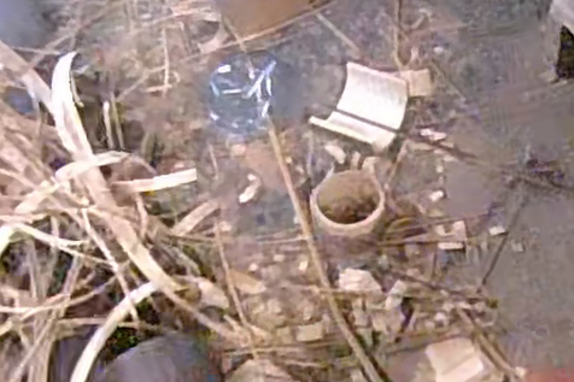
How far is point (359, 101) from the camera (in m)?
0.698
